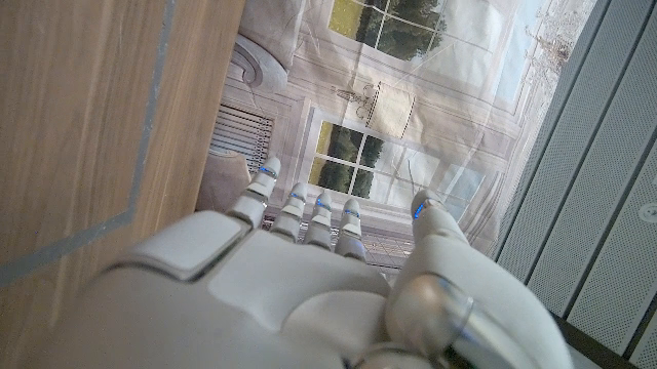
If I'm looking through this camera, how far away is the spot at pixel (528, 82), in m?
Approximately 0.636 meters.
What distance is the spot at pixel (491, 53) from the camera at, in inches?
The spot at pixel (491, 53) sits about 22.7 inches away.
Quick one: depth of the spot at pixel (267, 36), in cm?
It's about 53.8 centimeters away.
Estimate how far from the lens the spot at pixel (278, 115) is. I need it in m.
The depth is 0.582 meters.
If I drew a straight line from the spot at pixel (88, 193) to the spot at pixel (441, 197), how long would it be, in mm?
I'd say 753 millimeters.
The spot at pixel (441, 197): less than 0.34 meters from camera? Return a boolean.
false
